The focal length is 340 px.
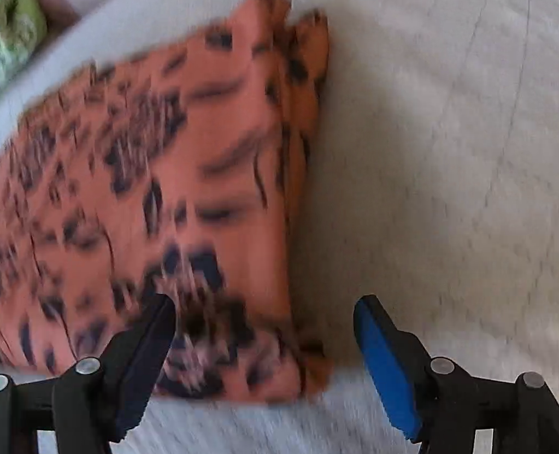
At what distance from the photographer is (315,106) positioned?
0.562 ft

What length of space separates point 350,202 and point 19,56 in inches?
29.24

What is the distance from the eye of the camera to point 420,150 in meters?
0.15

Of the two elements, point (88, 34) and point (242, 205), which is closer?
point (242, 205)

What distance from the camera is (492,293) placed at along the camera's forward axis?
4.64 inches

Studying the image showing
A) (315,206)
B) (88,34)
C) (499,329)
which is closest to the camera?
(499,329)

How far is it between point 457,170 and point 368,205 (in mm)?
46

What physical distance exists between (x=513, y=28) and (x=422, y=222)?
0.15m

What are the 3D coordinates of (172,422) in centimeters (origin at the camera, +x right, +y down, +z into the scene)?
(-5.3, 10.3, 14.8)

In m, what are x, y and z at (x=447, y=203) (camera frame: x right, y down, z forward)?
(0.075, -0.009, 0.137)

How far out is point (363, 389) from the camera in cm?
12.5

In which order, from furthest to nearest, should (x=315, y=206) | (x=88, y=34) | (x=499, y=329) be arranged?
(x=88, y=34)
(x=315, y=206)
(x=499, y=329)

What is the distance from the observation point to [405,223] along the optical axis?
14.3 centimetres

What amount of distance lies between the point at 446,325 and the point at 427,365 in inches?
2.16

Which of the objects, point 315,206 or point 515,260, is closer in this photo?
point 515,260

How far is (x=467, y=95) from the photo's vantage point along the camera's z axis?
14.8 centimetres

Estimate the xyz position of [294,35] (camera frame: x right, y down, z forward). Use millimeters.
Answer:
(11, -117, 184)

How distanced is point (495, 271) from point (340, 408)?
0.282 ft

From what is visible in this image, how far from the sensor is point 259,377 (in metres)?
0.11

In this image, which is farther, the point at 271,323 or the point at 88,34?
the point at 88,34

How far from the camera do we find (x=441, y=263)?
0.430 ft

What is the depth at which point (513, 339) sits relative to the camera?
109 millimetres
